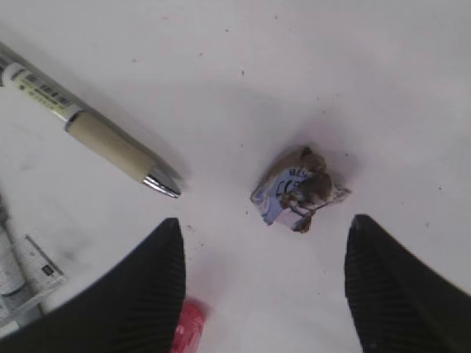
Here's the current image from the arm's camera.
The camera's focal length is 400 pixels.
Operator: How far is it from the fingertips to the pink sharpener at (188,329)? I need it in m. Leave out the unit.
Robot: 0.099
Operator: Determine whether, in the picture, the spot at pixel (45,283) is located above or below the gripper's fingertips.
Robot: below
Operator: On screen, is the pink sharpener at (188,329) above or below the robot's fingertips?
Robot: below
